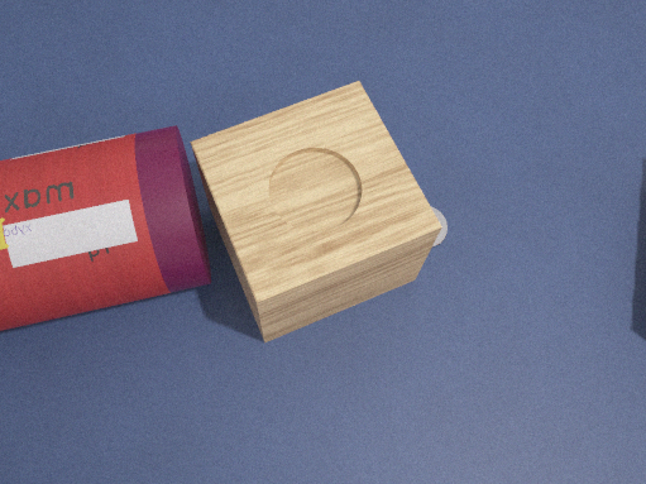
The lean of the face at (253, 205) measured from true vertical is 90°.
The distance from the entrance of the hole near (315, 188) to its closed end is 3 mm.
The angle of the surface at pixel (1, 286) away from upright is 39°.
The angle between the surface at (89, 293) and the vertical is 16°.
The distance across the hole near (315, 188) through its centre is 32 mm.
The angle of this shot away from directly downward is 22°.
